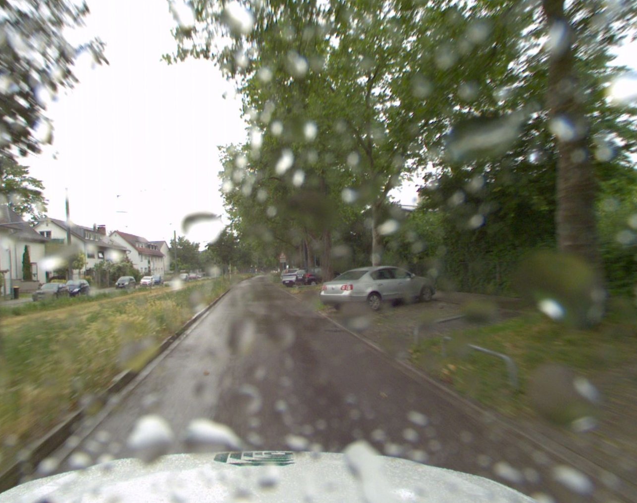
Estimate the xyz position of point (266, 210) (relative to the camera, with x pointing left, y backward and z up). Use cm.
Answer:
(538, -4704, 391)

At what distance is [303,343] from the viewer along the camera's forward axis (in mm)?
10149

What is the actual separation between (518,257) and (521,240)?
0.85 m

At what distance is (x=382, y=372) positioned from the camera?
745cm

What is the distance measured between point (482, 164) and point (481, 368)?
14930mm

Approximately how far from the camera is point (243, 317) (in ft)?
51.6

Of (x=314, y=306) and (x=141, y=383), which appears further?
(x=314, y=306)

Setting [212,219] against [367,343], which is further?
[212,219]

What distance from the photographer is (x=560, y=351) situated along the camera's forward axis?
7.36 m

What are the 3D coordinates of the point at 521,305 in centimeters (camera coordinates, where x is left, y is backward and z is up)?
(-367, -963, -101)

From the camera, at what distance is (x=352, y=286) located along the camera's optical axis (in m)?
16.1

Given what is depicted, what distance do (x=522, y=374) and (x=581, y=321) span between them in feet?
8.28

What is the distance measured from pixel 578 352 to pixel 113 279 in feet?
226

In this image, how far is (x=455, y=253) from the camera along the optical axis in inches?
906

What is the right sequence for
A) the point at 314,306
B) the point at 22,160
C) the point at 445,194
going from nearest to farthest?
the point at 22,160
the point at 314,306
the point at 445,194

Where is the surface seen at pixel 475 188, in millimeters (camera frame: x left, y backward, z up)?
(-5771, -19526, 2323)

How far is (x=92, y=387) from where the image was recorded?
5423 millimetres

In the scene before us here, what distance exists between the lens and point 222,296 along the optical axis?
27.3 metres

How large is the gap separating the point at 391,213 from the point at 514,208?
20945mm

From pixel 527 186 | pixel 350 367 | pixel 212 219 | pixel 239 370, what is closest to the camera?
pixel 239 370

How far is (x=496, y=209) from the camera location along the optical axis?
19.2 metres

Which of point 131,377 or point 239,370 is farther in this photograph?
point 239,370

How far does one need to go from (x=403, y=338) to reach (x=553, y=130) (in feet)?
15.1
